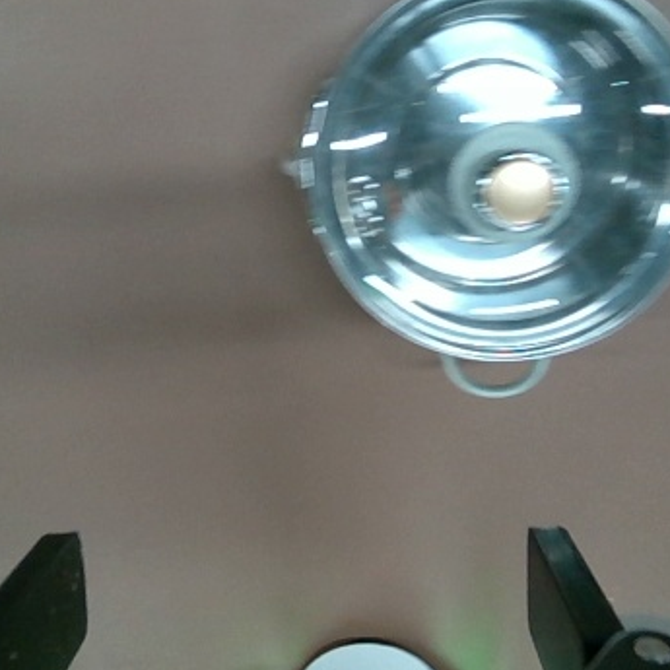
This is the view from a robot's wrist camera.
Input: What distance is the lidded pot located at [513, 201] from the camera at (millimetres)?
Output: I'd estimate 397 millimetres.
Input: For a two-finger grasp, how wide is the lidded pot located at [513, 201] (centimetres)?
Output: I'd estimate 24.1 centimetres.
